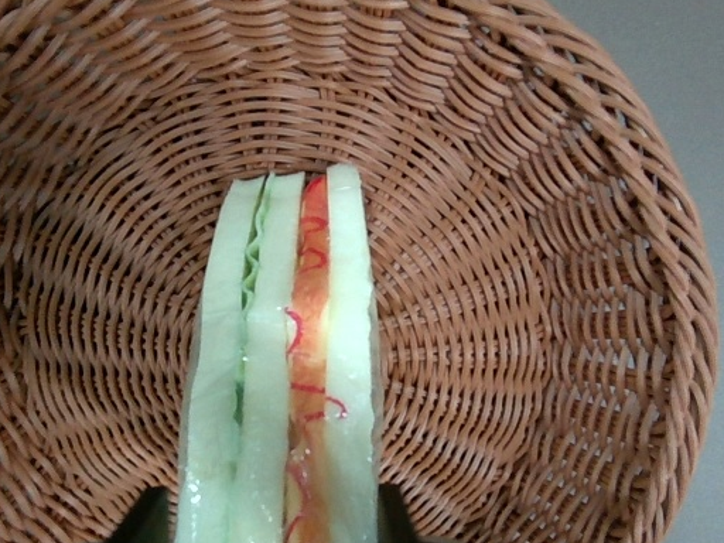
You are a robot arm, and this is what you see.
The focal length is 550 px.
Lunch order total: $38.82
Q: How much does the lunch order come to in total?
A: The lunch order comes to $38.82.
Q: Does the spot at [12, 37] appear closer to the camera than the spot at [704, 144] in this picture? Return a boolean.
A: True
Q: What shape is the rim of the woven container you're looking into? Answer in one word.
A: Round
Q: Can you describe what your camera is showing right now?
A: A wrapped sandwich with white bread and green and orange-red fillings is in a round brown wicker basket, with the dark tips of a gripper at the bottom edge.
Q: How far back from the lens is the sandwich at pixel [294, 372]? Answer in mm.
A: 145
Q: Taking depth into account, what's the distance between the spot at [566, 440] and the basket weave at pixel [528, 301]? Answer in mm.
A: 57
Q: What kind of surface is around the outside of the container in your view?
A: It is a plain grey surface.
